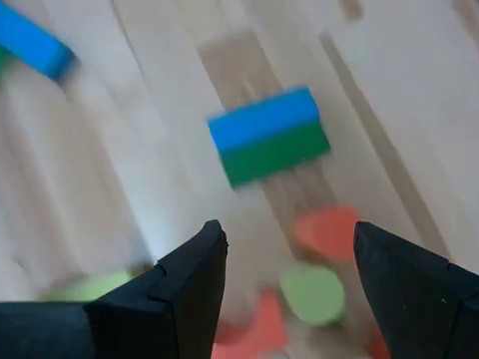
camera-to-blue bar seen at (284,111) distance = 0.225 meters
